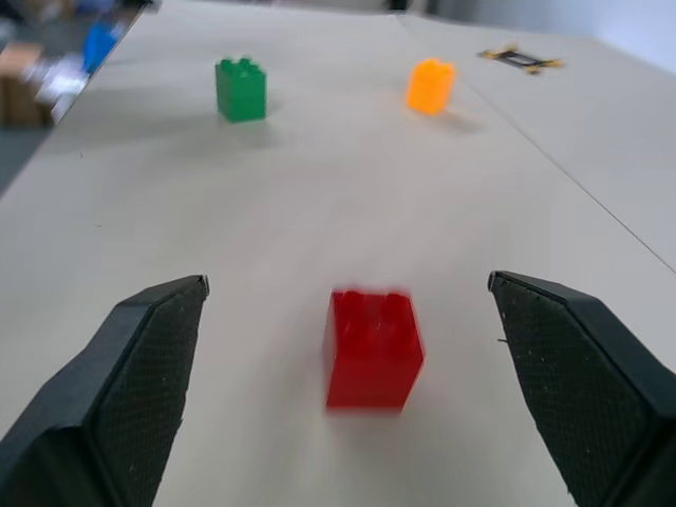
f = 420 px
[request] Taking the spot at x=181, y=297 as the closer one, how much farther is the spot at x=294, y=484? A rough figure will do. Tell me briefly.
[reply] 2 inches farther.
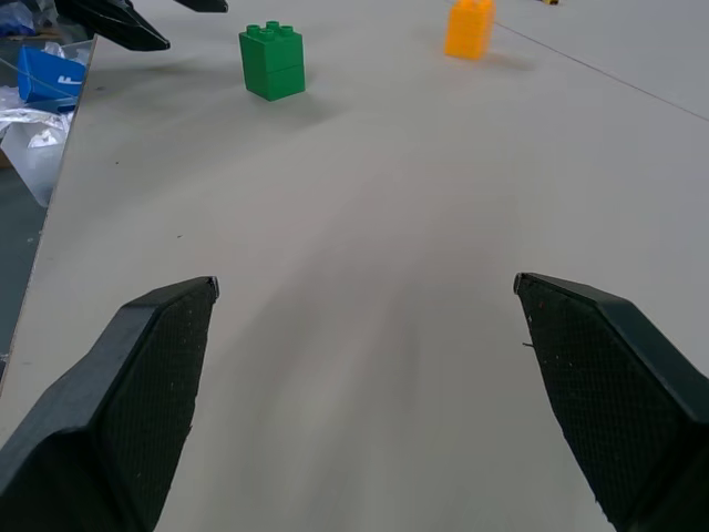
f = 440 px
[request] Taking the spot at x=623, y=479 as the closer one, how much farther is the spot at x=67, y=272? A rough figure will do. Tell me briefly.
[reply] 4 inches farther.
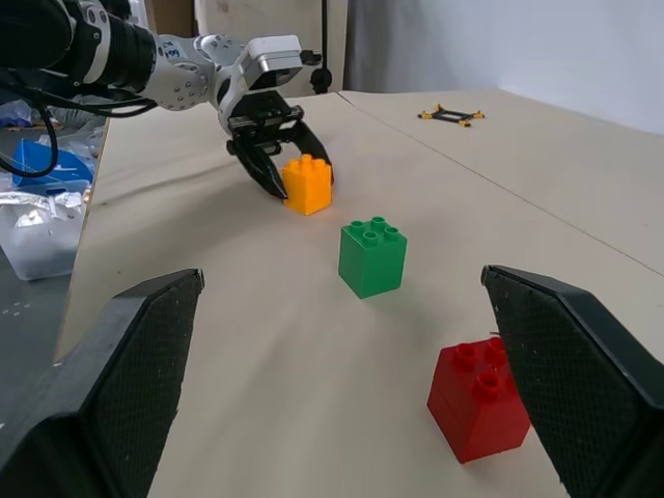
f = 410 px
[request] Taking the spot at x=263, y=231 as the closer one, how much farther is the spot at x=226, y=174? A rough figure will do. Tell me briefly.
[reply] 4 inches farther.
